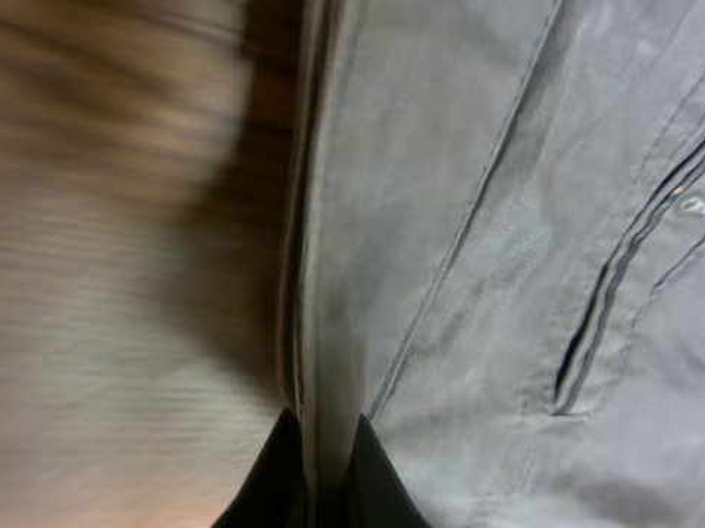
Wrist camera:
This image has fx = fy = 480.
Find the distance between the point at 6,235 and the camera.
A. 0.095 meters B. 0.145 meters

A.

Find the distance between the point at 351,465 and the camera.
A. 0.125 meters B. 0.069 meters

B.

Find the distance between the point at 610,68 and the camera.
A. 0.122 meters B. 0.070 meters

A.

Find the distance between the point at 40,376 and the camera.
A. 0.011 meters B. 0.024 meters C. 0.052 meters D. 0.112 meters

D.

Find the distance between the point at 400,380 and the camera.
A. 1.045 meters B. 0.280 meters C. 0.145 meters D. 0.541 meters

C.

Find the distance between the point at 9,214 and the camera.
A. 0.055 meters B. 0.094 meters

B.

